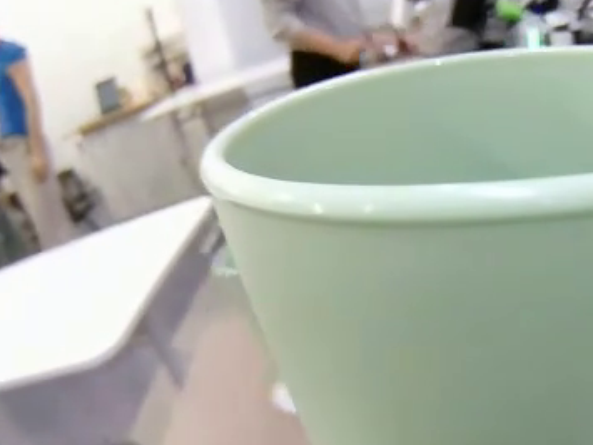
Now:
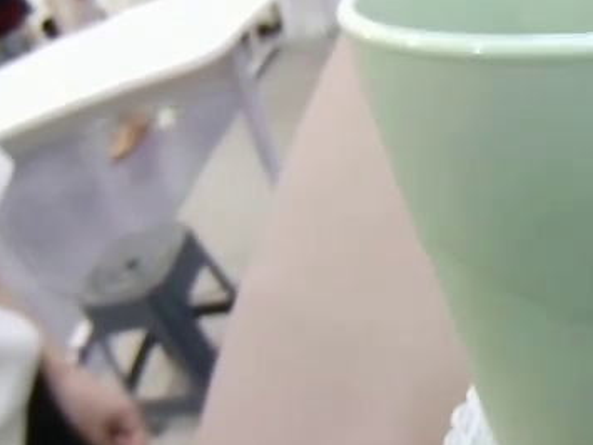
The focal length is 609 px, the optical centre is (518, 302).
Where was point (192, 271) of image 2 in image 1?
out of view
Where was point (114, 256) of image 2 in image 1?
out of view
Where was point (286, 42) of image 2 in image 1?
hidden
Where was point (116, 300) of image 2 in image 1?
out of view
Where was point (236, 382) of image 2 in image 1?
out of view
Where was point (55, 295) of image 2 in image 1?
out of view
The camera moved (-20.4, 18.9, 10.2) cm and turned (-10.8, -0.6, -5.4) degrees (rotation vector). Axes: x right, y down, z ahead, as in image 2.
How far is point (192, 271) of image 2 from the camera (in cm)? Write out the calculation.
Same point in image 1: out of view, so can't triangulate
Estimated depth ≈ 117.7 cm
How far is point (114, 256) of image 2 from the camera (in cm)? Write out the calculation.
Same point in image 1: out of view, so can't triangulate
Estimated depth ≈ 116.7 cm
